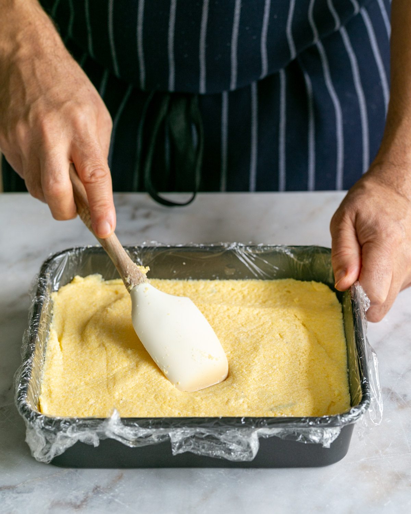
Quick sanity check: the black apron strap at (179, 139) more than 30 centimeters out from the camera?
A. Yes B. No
A

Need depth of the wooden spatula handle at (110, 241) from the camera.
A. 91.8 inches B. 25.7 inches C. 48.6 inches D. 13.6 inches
B

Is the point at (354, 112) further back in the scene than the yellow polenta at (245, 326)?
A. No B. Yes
B

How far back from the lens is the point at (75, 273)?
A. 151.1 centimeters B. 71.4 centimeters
B

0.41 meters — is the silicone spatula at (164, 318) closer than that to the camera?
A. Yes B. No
B

